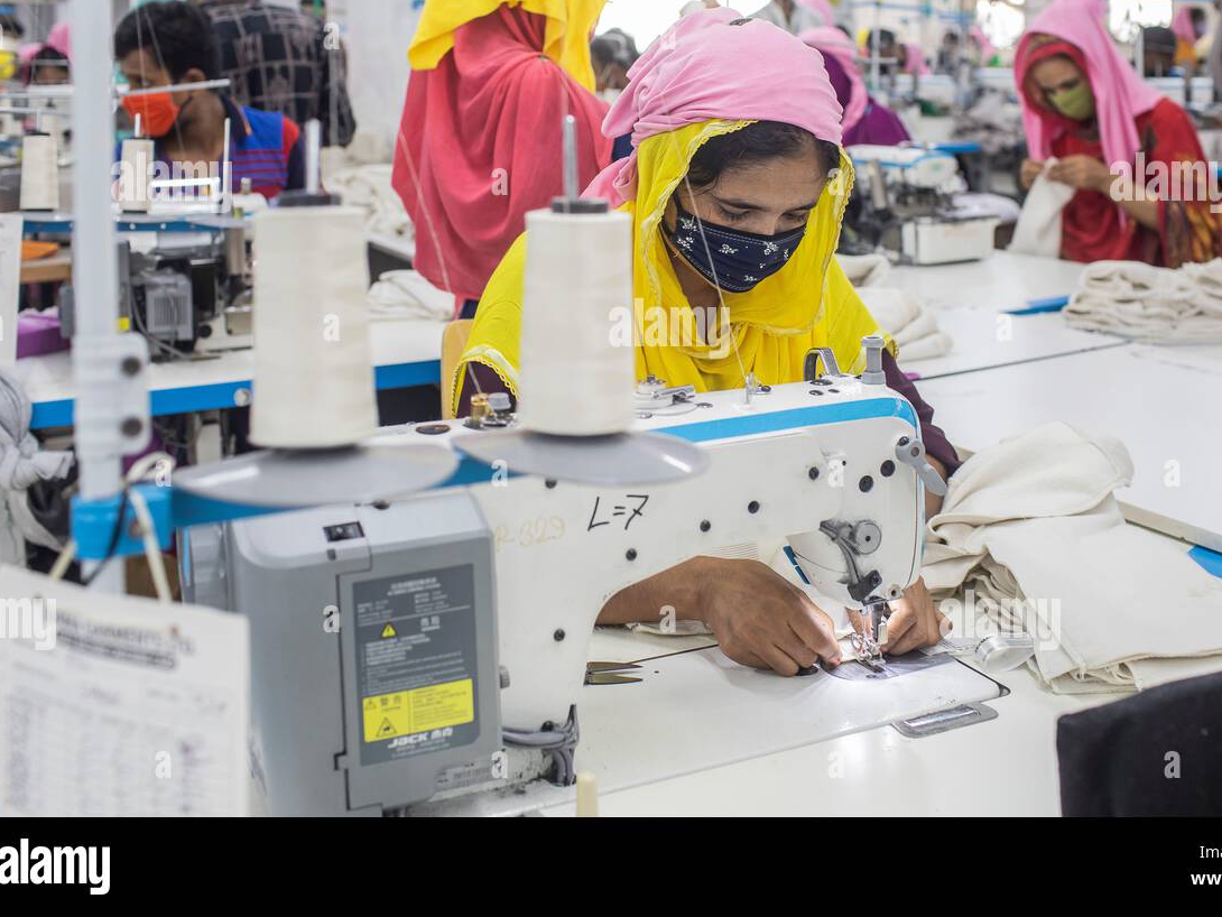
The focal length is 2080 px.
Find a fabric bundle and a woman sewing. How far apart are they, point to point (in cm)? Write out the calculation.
Fabric bundle: pixel (1081, 568), depth: about 184.3 cm
Woman sewing: pixel (742, 260), depth: about 194.9 cm
Difference in the image plane: about 40.8 cm
Depth difference = 194.9 - 184.3 = 10.6 cm
Straight-line distance = sqrt(difference in the image plane^2 + depth difference^2) = sqrt(40.8^2 + 10.6^2) = 42.2 cm
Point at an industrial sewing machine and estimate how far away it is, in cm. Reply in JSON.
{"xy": [531, 576], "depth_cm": 161.7}
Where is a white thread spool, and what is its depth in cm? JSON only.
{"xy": [311, 330], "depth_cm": 133.5}
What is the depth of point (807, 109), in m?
1.92
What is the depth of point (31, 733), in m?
1.31
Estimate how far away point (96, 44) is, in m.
1.27
